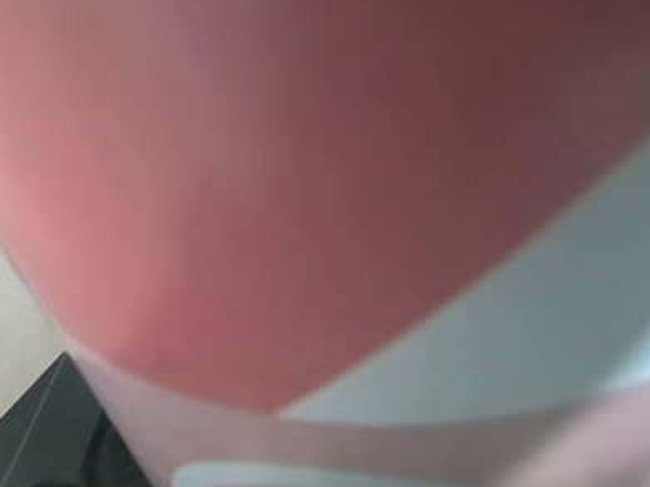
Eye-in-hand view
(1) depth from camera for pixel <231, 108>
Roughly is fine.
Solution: Maybe 4 centimetres.
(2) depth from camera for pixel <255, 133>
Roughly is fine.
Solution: Maybe 4 centimetres.
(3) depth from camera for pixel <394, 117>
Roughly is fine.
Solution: Maybe 4 centimetres.
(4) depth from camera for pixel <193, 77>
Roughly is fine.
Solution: Maybe 4 centimetres.
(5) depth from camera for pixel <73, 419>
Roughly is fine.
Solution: Maybe 6 centimetres.
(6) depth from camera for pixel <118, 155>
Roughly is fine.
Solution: Maybe 5 centimetres.
